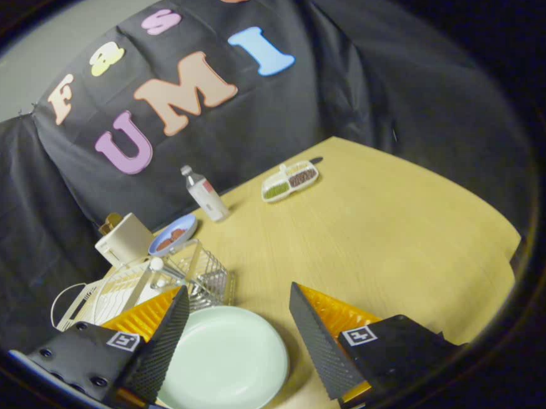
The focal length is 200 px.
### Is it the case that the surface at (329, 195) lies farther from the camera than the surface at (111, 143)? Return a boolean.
false

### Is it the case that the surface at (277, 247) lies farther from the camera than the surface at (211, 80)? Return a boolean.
false

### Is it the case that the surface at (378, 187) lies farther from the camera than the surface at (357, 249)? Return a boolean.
true

